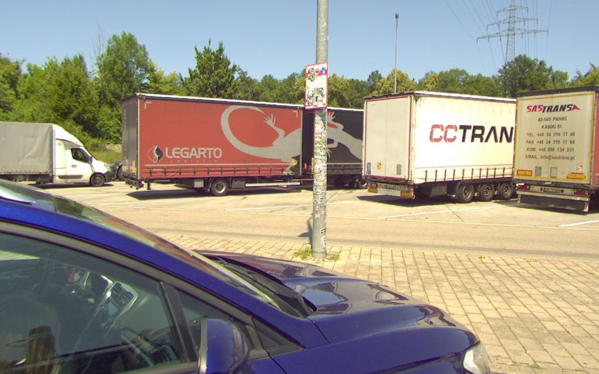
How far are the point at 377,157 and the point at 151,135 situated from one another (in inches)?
347

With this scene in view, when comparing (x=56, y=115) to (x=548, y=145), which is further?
(x=56, y=115)

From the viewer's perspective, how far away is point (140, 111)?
1673 centimetres

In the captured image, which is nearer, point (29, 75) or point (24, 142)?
point (24, 142)

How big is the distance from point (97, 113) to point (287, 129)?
76.3 ft

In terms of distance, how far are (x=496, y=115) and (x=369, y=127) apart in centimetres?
545

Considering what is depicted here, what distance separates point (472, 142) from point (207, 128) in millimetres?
10672

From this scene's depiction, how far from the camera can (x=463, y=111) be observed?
1772cm

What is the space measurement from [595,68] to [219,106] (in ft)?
120

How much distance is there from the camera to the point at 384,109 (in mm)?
17030

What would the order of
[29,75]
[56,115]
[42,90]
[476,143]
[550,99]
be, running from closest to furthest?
[550,99] → [476,143] → [56,115] → [42,90] → [29,75]

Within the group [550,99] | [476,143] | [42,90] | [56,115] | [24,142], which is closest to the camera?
[550,99]

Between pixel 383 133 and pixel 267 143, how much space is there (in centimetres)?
554

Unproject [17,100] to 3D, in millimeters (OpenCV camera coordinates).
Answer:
(-25373, -7409, 37935)

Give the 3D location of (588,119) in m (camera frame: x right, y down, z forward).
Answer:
(9.10, -2.08, 14.94)

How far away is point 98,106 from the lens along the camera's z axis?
3722 cm

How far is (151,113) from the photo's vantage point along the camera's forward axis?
55.9 feet

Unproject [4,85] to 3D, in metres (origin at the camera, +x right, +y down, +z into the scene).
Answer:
(-26.48, -8.76, 37.65)

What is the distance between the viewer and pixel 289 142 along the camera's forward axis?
823 inches

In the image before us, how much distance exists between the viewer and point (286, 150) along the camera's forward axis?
68.3 feet

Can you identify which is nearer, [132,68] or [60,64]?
[132,68]

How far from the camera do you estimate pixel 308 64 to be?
6.63 m

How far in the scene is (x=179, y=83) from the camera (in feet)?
144
